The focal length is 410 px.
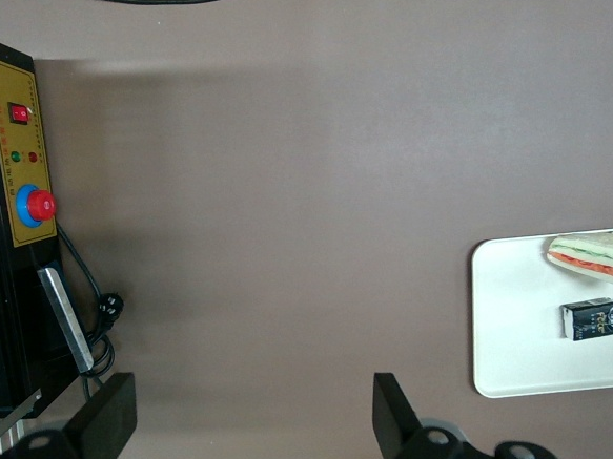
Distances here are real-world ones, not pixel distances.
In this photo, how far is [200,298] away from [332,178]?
0.264 m

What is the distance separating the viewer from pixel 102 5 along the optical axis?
53.5 cm

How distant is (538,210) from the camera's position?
2.010 ft

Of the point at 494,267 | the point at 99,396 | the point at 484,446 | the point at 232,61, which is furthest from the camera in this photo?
the point at 484,446

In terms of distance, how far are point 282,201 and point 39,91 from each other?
1.181 feet

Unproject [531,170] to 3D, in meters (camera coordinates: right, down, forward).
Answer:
(0.331, -0.087, 0.605)

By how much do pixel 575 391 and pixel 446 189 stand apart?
15.60 inches

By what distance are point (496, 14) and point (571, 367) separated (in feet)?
1.797

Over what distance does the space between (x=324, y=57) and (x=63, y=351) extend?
535mm

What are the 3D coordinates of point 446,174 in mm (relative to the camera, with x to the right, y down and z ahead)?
(203, -80, 598)

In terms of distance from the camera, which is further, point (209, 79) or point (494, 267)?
point (494, 267)

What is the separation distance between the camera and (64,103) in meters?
0.548

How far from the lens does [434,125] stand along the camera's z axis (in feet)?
1.929

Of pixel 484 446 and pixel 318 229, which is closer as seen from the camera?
pixel 318 229

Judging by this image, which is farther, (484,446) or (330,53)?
(484,446)

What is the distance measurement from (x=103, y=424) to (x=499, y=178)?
0.612 meters

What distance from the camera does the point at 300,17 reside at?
1.828 feet

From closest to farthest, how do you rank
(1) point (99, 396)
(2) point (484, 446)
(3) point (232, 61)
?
(1) point (99, 396), (3) point (232, 61), (2) point (484, 446)

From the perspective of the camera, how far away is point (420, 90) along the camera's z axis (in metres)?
0.580

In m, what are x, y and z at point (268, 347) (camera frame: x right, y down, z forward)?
(-0.058, 0.180, 0.619)

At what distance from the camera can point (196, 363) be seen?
2.015 ft

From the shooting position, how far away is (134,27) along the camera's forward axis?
1.782 feet

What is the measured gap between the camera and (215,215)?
1.919 feet
